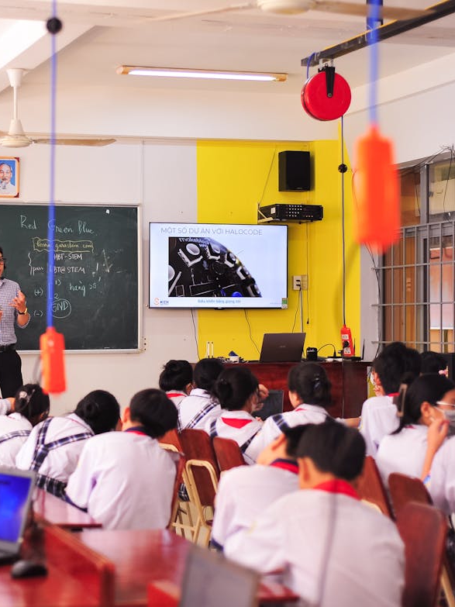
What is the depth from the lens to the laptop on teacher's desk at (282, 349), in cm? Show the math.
Opposite edges: (261, 347), (304, 347)
Physical size across the view ≈ 35.3 cm
Size in the image = 304 − 261 = 43 px
Focal length ≈ 930 px
Distance from the camera = focal length × physical size / size in the image = 930 × 35.3 / 43 = 763.5 cm
